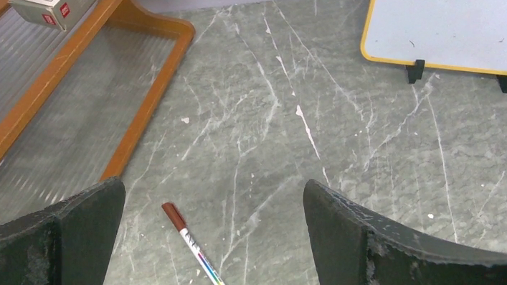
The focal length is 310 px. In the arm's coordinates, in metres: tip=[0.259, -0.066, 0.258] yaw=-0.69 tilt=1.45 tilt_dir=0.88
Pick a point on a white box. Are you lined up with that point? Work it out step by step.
White box: pixel (54, 0)
Where the gripper would land, going straight down: (213, 277)
Gap right in the image ≈ -0.179 m
Gap up in the image ≈ 0.241 m
Image right, in the arm's axes = (cos(yaw), sin(yaw)) = (cos(-0.69), sin(-0.69)) = (0.771, -0.637)
Image up, in the arm's axes = (-sin(yaw), cos(yaw)) = (0.637, 0.771)
Move = gap right × image right + gap up × image up = -0.179 × (0.771, -0.637) + 0.241 × (0.637, 0.771) = (0.016, 0.300) m
Target = tip + move = (0.259, -0.066) + (0.016, 0.300) = (0.275, 0.234) m
Length of the move = √(0.016² + 0.300²) = 0.300 m
Lined up (within 0.02 m)? 0.300 ≥ 0.02, so no
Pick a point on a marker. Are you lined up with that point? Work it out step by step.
Marker: pixel (169, 208)
Where the gripper would land, going straight down: (213, 277)
Gap right in the image ≈ -0.060 m
Gap up in the image ≈ 0.082 m
Image right, in the arm's axes = (cos(yaw), sin(yaw)) = (cos(-0.69), sin(-0.69)) = (0.771, -0.637)
Image up, in the arm's axes = (-sin(yaw), cos(yaw)) = (0.637, 0.771)
Move = gap right × image right + gap up × image up = -0.060 × (0.771, -0.637) + 0.082 × (0.637, 0.771) = (0.006, 0.101) m
Target = tip + move = (0.259, -0.066) + (0.006, 0.101) = (0.265, 0.035) m
Length of the move = √(0.006² + 0.101²) = 0.101 m
Lined up (within 0.02 m)? 0.101 ≥ 0.02, so no
